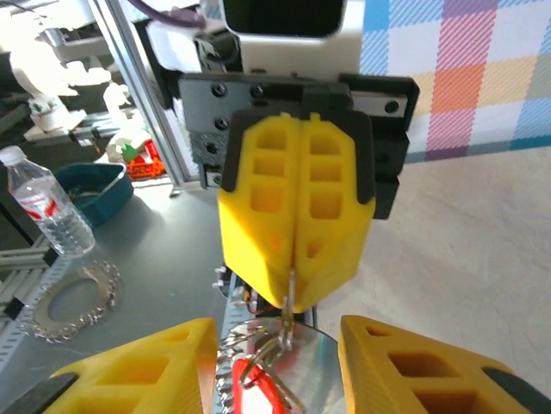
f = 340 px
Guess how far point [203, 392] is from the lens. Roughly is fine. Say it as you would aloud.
Three inches

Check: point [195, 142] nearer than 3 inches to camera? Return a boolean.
False

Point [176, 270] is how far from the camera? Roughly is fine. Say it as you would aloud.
Twenty-three inches

